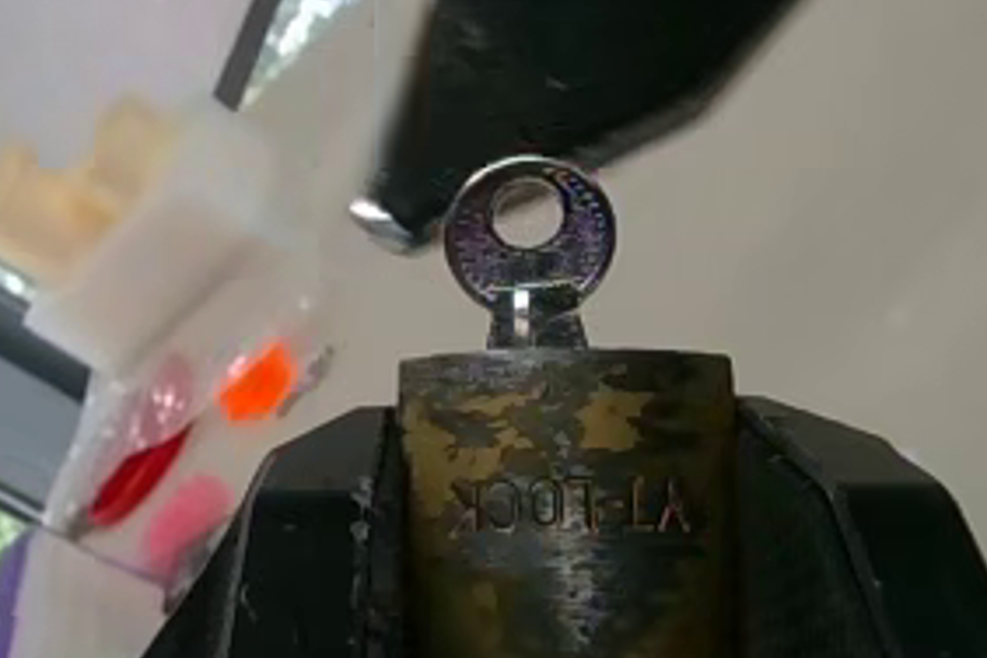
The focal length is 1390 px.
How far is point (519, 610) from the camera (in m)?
0.09
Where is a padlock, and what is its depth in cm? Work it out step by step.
Position in the image: (565, 460)
Edges: (404, 429), (733, 420)
Apparent size = √((733 − 404)² + (429 − 420)²) = 329 px
True size ≈ 2.2 cm
Distance from the camera = focal length × true size / apparent size = 1390 × 2.2 / 329 = 9.3 cm
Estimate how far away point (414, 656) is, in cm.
9.0
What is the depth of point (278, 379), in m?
0.51
